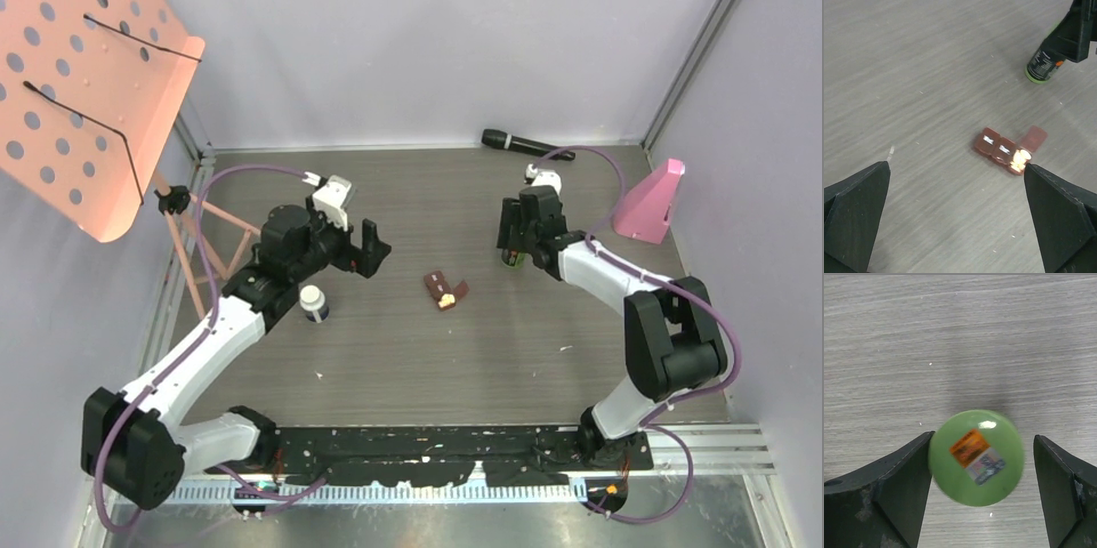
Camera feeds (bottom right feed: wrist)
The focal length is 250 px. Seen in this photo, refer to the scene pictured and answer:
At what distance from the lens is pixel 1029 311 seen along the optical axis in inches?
8.76

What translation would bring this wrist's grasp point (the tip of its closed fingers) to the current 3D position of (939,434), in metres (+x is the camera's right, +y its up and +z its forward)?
(-0.025, 0.005, -0.016)

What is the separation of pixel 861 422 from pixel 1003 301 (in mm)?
180

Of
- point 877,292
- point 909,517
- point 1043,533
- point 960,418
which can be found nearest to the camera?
point 909,517

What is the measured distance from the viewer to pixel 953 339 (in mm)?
236

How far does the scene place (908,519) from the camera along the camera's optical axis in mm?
107

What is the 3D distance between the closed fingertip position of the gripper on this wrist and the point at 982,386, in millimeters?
91

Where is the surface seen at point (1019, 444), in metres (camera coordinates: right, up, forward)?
(0.032, -0.017, 0.128)

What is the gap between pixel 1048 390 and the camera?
0.219 m

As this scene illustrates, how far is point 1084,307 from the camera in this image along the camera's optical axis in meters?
0.213

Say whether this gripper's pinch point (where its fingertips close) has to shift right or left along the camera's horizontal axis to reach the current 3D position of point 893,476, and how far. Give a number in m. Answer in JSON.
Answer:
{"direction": "left", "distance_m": 0.037}

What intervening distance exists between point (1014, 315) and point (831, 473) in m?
0.235

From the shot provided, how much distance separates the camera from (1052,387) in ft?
0.716

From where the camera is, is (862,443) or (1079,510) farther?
(862,443)

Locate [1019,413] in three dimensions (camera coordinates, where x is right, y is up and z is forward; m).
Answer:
(0.055, -0.002, 0.224)

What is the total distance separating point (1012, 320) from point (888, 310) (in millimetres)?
121

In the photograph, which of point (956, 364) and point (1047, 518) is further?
point (956, 364)

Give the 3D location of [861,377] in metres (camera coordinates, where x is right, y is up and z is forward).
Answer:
(-0.096, 0.034, 0.252)

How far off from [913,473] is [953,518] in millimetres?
141

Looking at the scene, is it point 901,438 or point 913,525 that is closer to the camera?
point 913,525

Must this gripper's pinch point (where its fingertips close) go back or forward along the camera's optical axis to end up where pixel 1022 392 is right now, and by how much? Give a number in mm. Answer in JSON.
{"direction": "forward", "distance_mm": 75}

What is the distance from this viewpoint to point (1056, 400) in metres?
0.218

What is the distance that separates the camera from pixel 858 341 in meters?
0.253

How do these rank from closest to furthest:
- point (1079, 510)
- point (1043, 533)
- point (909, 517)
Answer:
point (1079, 510) → point (909, 517) → point (1043, 533)

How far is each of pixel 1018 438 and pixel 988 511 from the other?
0.420 ft

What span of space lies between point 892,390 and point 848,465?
0.086 metres

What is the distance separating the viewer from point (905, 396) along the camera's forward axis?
0.800 ft
